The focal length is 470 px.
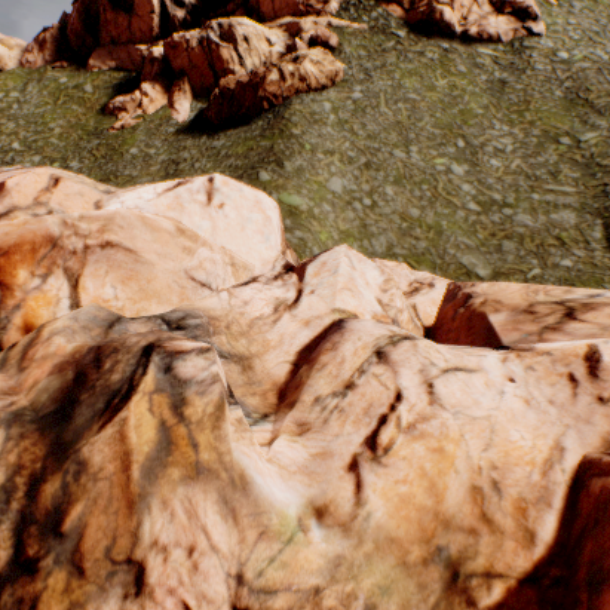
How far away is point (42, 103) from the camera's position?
44.0 metres

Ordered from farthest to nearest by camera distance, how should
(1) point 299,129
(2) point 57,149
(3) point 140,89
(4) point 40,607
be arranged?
(3) point 140,89 → (2) point 57,149 → (1) point 299,129 → (4) point 40,607

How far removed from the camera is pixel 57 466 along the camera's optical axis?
5891 mm

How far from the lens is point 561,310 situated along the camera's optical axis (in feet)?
39.6

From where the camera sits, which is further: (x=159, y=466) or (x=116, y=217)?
(x=116, y=217)

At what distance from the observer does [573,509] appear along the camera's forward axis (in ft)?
22.0

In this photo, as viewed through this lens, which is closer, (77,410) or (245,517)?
(245,517)

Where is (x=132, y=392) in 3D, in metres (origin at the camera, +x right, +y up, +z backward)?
(-2.44, -1.23, -6.39)

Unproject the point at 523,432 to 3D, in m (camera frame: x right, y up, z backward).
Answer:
(3.27, -1.96, -7.72)

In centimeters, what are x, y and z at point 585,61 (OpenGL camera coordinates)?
(2336, 2060, -4463)

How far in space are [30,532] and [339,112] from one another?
3599 cm

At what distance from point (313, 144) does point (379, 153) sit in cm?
460

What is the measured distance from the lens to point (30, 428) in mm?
6114

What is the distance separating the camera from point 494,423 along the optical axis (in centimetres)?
775

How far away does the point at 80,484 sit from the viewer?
5.75m

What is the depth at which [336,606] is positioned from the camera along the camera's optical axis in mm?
5807

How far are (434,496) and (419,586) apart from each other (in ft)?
3.80

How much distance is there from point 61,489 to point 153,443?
134 cm

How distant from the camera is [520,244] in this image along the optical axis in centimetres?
2970

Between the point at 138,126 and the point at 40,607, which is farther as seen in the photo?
the point at 138,126

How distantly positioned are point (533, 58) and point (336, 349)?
153 ft

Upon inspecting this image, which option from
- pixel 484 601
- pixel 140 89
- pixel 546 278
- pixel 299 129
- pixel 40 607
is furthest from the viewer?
pixel 140 89

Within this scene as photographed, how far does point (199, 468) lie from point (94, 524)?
1462 millimetres
